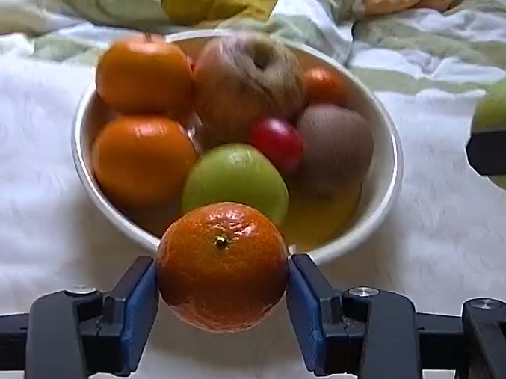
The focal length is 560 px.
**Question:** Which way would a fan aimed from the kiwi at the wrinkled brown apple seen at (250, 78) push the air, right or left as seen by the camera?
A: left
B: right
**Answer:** A

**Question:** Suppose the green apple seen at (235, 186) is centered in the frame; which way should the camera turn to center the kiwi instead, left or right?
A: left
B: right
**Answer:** B

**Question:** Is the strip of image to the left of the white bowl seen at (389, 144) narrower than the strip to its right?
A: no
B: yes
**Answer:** A

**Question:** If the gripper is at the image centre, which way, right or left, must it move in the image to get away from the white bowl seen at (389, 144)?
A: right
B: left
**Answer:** B

